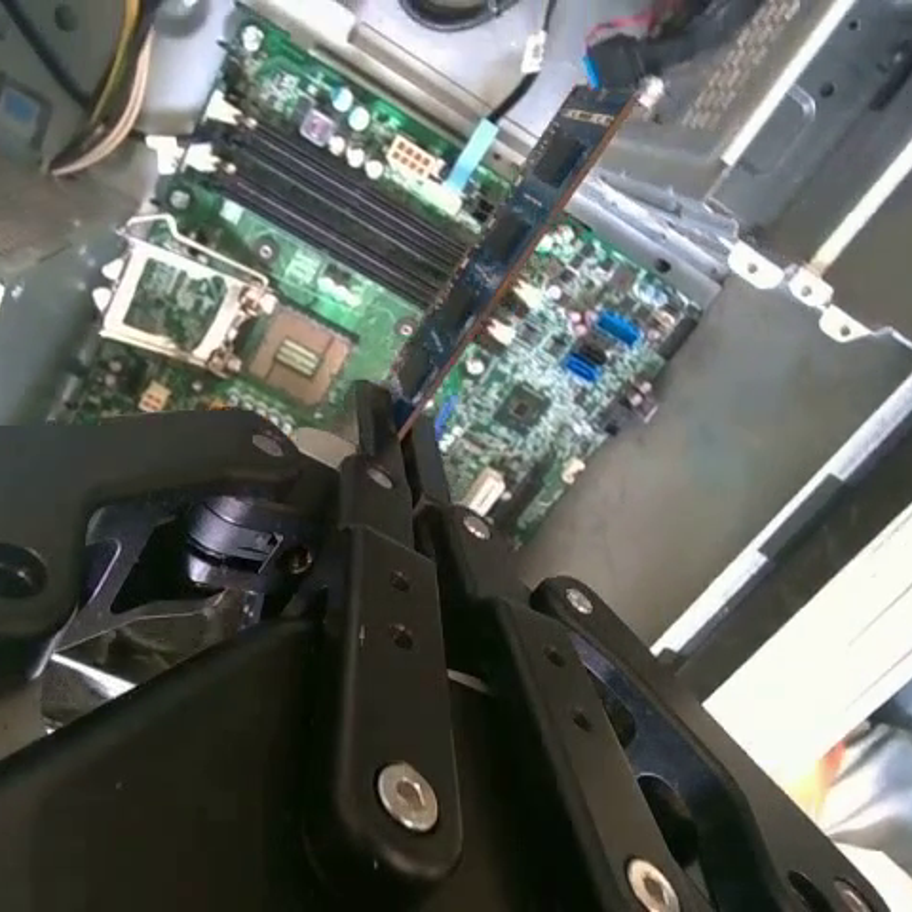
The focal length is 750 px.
Starting at the middle of the photo, does the path to the green motherboard seen at <297, 251> head towards or away from the right border?
away from
Would shoving the green motherboard seen at <297, 251> leftward bring it closer to the middle of the picture?
no
